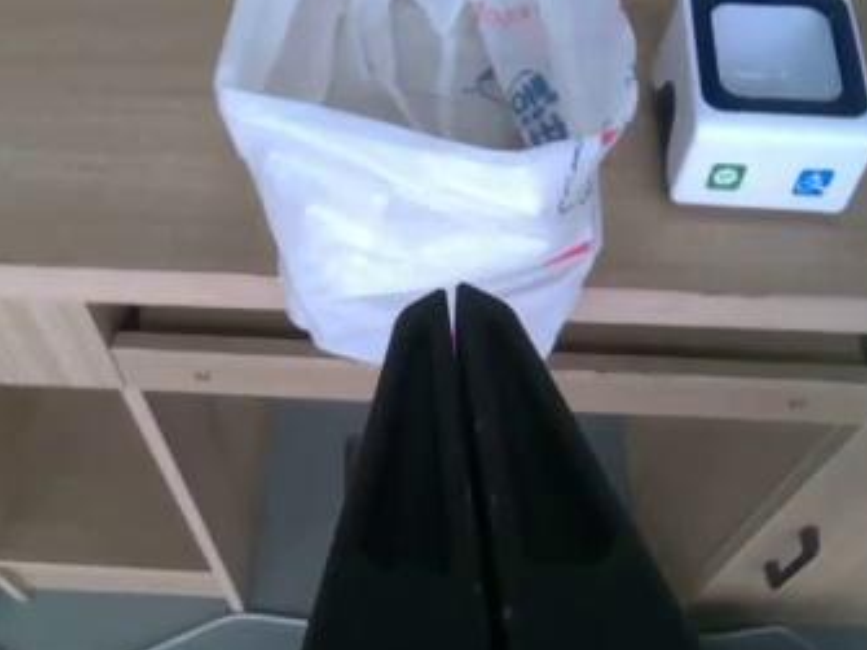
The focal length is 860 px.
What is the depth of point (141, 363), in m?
0.563
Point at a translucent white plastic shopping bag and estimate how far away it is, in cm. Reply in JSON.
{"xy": [428, 63], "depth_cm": 54.7}
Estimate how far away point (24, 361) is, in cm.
56.3
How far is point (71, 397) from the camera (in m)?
1.110
